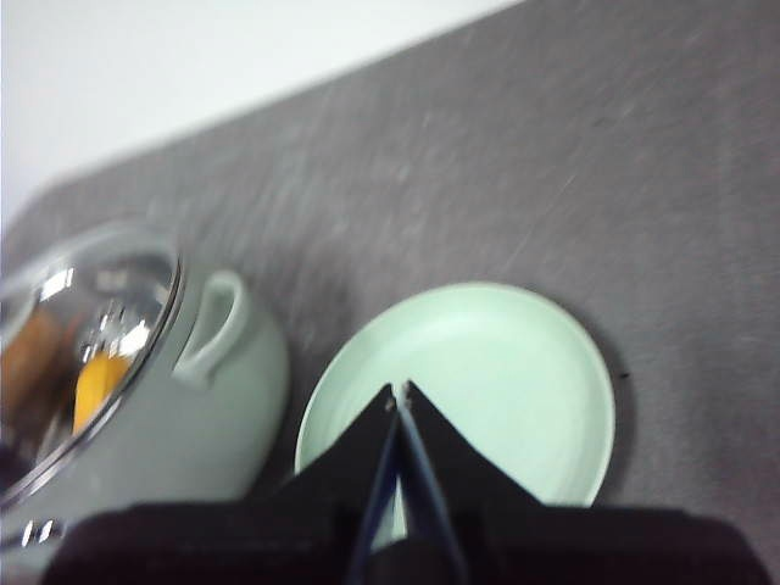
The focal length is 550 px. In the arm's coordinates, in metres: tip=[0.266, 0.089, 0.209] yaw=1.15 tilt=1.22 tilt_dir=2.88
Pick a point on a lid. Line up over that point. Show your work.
Lid: pixel (85, 310)
Going straight down, the gripper lands: below the image
Gap right in the image ≈ -0.327 m
Gap up in the image ≈ 0.245 m
Image right, in the arm's axes = (cos(yaw), sin(yaw)) = (cos(1.15), sin(1.15)) = (0.408, 0.913)
Image up, in the arm's axes = (-sin(yaw), cos(yaw)) = (-0.913, 0.408)
Move = gap right × image right + gap up × image up = -0.327 × (0.408, 0.913) + 0.245 × (-0.913, 0.408) = (-0.357, -0.199) m
Goal = tip + move = (0.266, 0.089) + (-0.357, -0.199) = (-0.091, -0.110) m
Distance to move = √((-0.357)² + (-0.199)²) = 0.409 m
Already lined up (within 0.02 m)? 0.409 ≥ 0.02, so no
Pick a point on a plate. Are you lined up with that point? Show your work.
Plate: pixel (505, 362)
Going straight down, the gripper lands: below the image
Gap right in the image ≈ -0.004 m
Gap up in the image ≈ 0.147 m
Image right, in the arm's axes = (cos(yaw), sin(yaw)) = (cos(1.15), sin(1.15)) = (0.408, 0.913)
Image up, in the arm's axes = (-sin(yaw), cos(yaw)) = (-0.913, 0.408)
Move = gap right × image right + gap up × image up = -0.004 × (0.408, 0.913) + 0.147 × (-0.913, 0.408) = (-0.136, 0.056) m
Goal = tip + move = (0.266, 0.089) + (-0.136, 0.056) = (0.130, 0.145) m
Distance to move = √((-0.136)² + 0.056²) = 0.147 m
Lined up (within 0.02 m)? 0.147 ≥ 0.02, so no
